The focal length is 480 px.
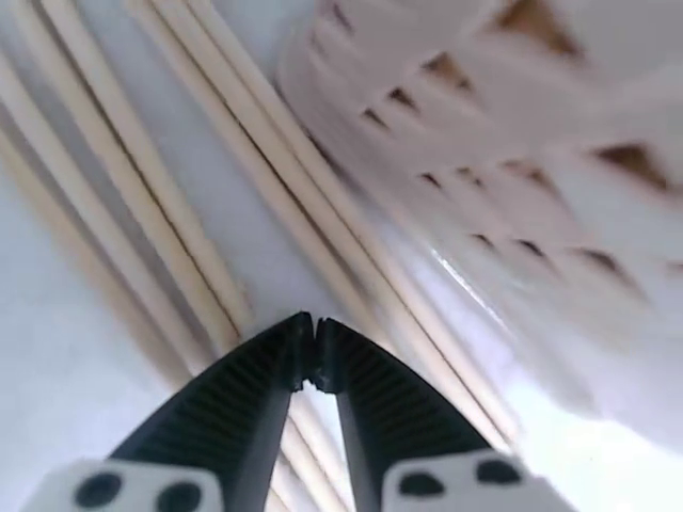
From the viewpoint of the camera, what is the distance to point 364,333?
131 millimetres

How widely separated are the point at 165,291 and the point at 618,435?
139mm

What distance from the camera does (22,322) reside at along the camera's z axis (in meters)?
0.115

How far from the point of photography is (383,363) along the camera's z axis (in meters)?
0.109

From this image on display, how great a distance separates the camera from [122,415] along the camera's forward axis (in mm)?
121

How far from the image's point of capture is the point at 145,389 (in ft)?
0.399

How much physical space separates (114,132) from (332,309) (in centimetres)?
6.9

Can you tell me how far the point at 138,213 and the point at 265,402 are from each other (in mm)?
56

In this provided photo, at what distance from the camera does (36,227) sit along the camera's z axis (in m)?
0.113

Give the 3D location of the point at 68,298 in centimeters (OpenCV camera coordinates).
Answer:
(-6.8, 1.0, 11.6)

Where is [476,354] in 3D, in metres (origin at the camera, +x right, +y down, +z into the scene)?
(0.036, 0.028, 0.140)

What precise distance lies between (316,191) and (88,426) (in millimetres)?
82

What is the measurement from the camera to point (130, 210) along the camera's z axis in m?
0.116

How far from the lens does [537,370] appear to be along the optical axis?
0.143 metres

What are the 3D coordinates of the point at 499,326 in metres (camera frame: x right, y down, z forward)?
(0.043, 0.021, 0.140)

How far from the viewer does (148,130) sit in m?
0.117

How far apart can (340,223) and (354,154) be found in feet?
0.060
